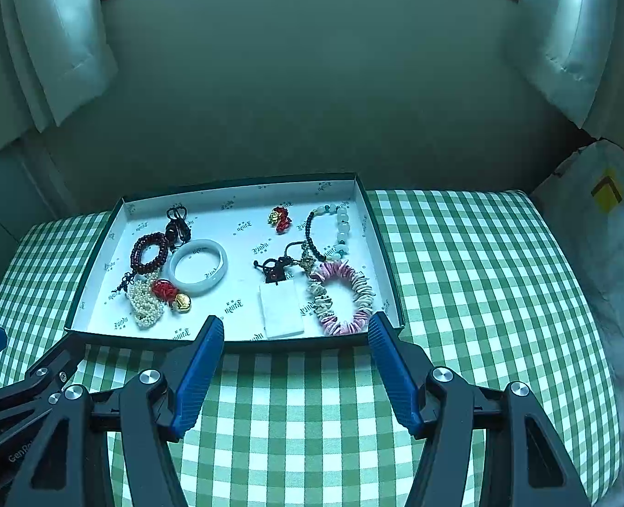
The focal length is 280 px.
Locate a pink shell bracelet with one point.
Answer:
[342, 298]

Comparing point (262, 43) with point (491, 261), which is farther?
point (262, 43)

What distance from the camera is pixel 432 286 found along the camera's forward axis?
27.8 cm

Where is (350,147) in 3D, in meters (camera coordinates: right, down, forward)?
(0.084, -0.226, 0.573)

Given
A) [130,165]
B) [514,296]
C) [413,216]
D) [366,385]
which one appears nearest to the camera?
[366,385]

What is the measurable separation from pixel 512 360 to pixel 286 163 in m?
0.55

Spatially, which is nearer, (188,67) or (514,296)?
(514,296)

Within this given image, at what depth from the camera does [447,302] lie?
0.27m

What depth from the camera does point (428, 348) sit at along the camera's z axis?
0.769 feet

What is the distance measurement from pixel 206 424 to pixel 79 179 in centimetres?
73.8

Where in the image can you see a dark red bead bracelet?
[149, 253]

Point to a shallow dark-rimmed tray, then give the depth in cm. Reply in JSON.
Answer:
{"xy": [376, 242], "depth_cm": 28.4}

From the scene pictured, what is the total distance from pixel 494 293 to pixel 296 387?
0.23m

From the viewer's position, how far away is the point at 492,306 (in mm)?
259

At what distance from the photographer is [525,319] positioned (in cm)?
24.5

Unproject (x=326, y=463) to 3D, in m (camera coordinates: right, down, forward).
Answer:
(0.013, 0.163, 0.173)

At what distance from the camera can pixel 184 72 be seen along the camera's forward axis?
40.9 cm

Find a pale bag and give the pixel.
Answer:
(606, 227)

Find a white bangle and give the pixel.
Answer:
(198, 266)

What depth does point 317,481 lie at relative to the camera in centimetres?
16.3

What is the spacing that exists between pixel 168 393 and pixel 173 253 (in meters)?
0.26

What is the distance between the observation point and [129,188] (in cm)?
60.7

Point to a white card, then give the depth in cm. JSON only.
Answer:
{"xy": [280, 309], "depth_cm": 25.6}
